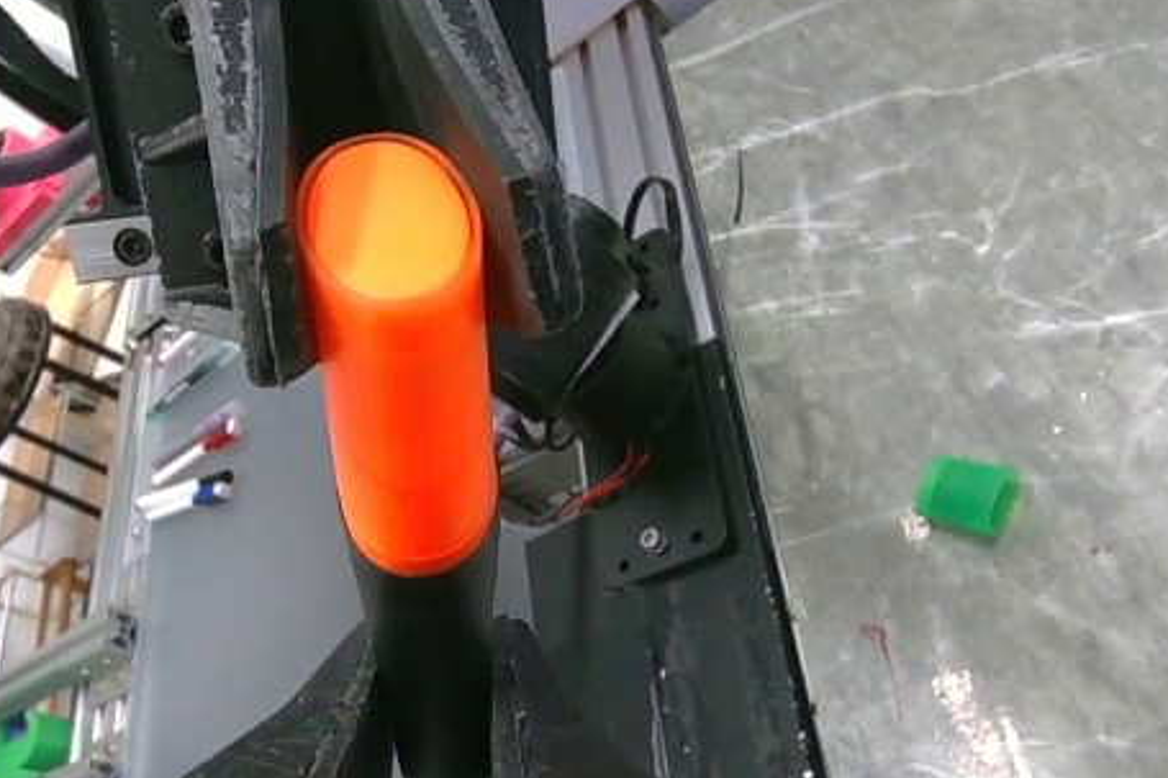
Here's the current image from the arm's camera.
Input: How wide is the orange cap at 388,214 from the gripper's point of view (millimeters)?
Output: 13 millimeters or so.
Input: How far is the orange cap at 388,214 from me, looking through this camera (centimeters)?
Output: Estimated at 7.9 centimeters.
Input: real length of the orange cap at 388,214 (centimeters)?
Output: I'd say 4.1 centimeters.
